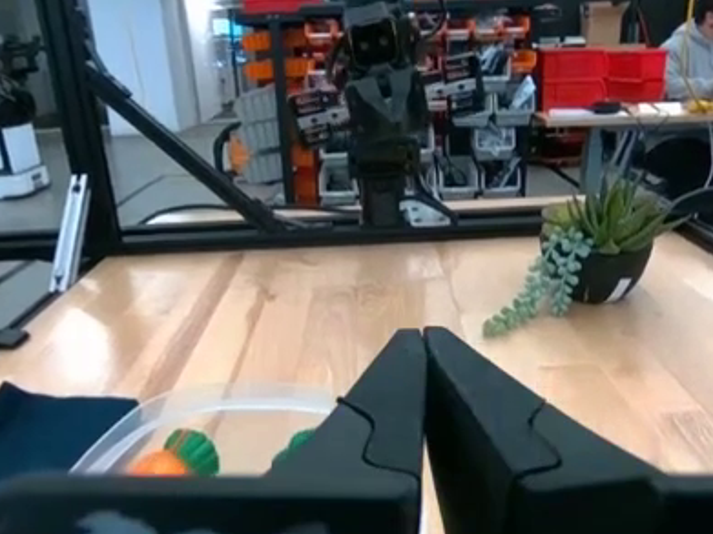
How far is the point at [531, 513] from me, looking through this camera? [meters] About 0.055 meters from the camera.
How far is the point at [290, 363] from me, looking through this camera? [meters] About 0.458 meters from the camera.
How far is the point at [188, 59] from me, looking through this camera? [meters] About 4.218 meters from the camera.
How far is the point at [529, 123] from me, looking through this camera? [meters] About 2.049 meters from the camera.
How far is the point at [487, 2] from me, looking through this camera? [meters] About 1.964 meters from the camera.
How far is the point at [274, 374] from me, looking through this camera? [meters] About 0.445 meters from the camera.
